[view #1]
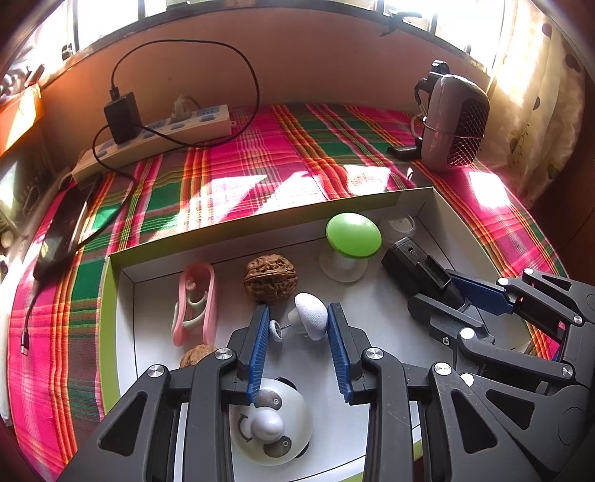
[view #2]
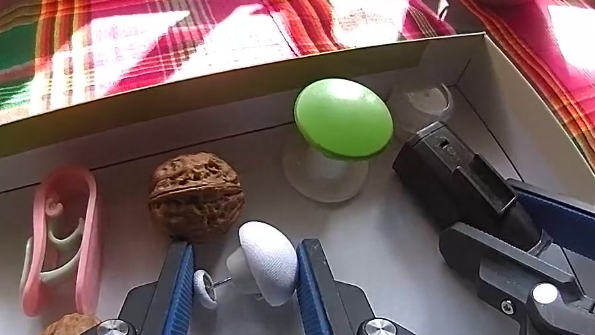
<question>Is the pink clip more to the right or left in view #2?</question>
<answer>left</answer>
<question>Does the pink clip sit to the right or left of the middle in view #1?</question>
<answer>left</answer>
